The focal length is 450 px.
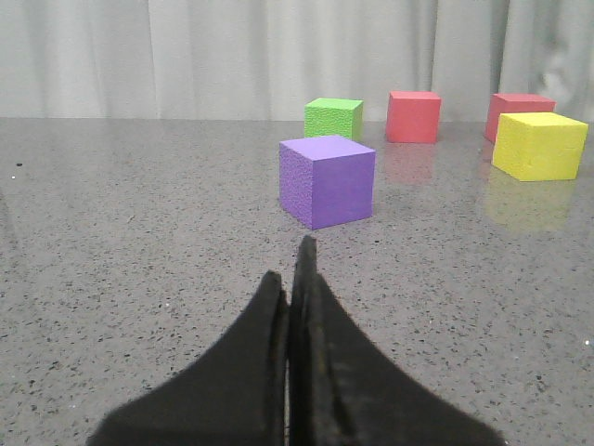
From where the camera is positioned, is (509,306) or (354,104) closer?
(509,306)

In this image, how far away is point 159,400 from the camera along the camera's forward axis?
59 millimetres

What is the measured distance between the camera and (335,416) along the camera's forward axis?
0.202ft

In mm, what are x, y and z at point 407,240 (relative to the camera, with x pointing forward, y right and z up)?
(354, 85, -29)

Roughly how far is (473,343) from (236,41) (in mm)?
596

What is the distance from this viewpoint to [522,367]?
0.227m

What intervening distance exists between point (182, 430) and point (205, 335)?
0.668 feet

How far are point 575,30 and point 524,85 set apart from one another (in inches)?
4.11

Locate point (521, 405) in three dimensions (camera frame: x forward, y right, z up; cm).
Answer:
(20.5, 10.0, -9.1)

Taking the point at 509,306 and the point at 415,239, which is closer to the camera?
the point at 509,306

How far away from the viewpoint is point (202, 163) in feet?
1.749

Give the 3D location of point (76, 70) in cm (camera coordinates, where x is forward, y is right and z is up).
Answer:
(72.3, -34.8, 20.8)

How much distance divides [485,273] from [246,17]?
54.8cm

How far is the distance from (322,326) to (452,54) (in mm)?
709

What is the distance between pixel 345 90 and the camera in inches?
28.93

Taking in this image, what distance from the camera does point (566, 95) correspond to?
0.738m

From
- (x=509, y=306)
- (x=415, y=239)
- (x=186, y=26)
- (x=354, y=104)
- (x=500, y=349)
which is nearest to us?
(x=500, y=349)

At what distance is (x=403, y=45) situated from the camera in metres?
0.708

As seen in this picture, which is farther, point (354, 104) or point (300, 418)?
point (354, 104)

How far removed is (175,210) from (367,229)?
6.62 inches

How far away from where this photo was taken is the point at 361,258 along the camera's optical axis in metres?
0.326

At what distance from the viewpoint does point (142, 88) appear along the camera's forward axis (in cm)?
73.2

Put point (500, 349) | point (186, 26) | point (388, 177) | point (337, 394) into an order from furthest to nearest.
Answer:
point (186, 26) → point (388, 177) → point (500, 349) → point (337, 394)
